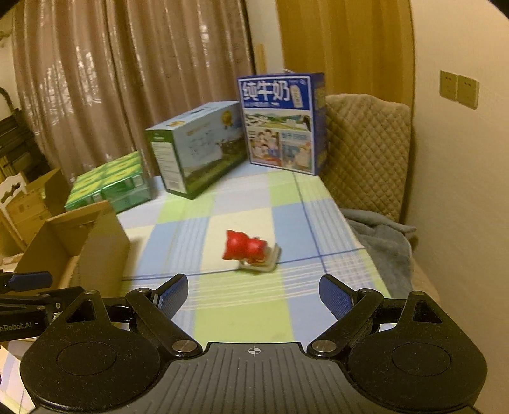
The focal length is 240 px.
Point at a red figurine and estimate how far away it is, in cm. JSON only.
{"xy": [253, 253], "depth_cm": 37.9}
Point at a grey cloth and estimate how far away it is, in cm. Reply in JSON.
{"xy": [387, 246], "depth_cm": 68.7}
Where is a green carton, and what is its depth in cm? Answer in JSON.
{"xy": [119, 182], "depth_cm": 58.5}
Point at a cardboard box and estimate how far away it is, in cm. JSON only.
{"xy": [283, 107], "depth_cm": 57.1}
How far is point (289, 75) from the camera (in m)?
0.50
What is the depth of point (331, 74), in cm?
61.8
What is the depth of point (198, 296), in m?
0.39
